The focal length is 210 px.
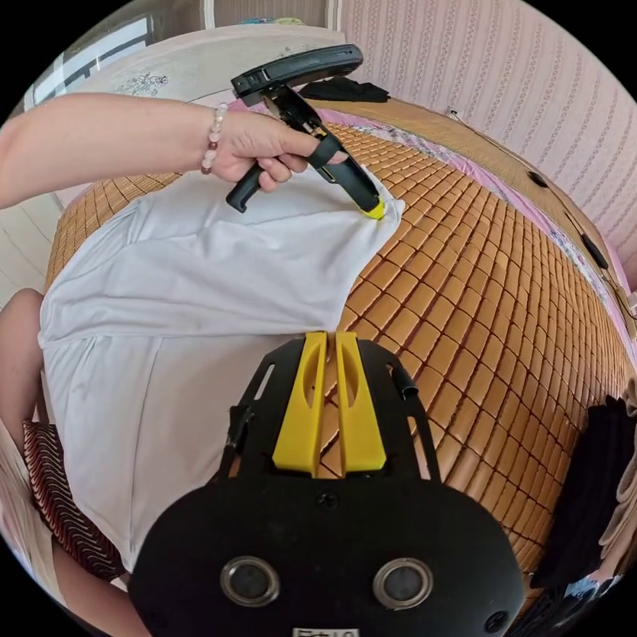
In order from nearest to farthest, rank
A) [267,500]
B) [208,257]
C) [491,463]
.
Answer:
[267,500] < [491,463] < [208,257]

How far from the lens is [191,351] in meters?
0.201

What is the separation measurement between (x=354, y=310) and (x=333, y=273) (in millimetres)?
48

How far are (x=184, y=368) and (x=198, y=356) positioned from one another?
0.065ft

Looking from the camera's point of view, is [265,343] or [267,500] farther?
[265,343]

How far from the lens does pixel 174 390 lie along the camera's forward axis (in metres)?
0.182

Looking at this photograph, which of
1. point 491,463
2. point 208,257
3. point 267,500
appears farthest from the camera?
point 208,257

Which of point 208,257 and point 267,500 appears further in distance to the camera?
point 208,257

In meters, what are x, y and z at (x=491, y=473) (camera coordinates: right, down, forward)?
(0.181, 0.160, 0.140)

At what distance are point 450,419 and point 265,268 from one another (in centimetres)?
26.2

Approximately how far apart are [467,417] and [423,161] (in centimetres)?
57.8

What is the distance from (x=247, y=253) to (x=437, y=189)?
39.2 centimetres

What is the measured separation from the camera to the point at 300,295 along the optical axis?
0.751ft

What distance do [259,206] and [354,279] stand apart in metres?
0.203

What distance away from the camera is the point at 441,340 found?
21.2 centimetres

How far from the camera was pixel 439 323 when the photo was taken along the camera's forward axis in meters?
0.222

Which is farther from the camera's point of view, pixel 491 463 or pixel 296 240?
pixel 296 240

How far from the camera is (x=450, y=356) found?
0.203m

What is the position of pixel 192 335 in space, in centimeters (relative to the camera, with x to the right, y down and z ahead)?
(-13.6, 1.7, 21.0)

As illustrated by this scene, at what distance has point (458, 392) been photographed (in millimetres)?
183

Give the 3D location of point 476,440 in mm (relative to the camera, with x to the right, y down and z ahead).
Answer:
(162, 122, 159)

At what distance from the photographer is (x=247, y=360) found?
0.199 m

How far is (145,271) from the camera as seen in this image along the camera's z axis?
0.249 metres
